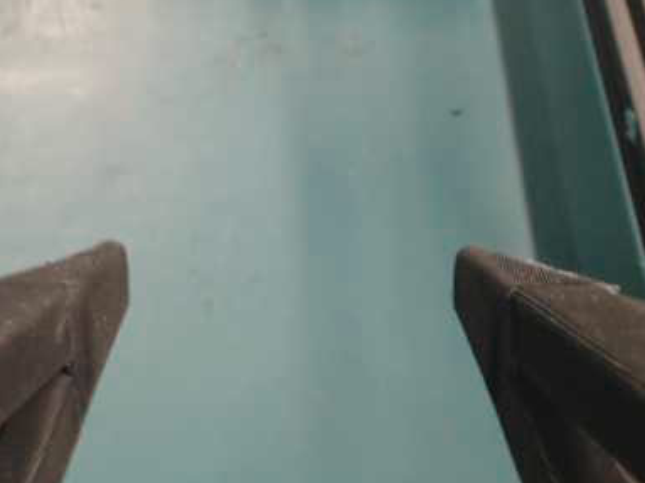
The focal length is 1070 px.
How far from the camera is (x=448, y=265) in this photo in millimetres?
335

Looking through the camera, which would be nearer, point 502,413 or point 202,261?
point 502,413

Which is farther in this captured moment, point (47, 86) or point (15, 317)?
point (47, 86)

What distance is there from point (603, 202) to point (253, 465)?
14.6 cm

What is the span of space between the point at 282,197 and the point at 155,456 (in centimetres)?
9.9

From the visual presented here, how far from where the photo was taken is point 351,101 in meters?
0.377

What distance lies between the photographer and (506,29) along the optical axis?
0.404 meters

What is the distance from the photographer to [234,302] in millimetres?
322

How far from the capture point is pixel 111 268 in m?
0.159

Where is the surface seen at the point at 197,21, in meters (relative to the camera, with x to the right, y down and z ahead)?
(-0.047, -0.083, 0.401)

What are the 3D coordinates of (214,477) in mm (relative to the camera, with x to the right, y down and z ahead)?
(-29, 63, 287)

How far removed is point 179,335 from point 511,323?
7.34 inches

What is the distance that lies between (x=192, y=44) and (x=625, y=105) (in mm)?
155

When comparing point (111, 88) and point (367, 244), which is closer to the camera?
point (367, 244)

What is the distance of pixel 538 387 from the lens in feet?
0.465

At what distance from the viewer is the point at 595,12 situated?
376 mm

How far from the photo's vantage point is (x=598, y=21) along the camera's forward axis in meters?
0.371

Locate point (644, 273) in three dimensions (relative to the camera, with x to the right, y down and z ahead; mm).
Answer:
(99, 10, 335)

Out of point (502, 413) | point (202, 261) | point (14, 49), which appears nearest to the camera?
point (502, 413)

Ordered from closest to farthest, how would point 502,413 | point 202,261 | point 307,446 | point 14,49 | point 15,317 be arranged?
point 15,317, point 502,413, point 307,446, point 202,261, point 14,49

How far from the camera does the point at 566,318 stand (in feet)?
0.407

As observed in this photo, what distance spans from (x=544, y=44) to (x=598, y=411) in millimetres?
303

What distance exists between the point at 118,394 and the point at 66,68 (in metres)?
0.138
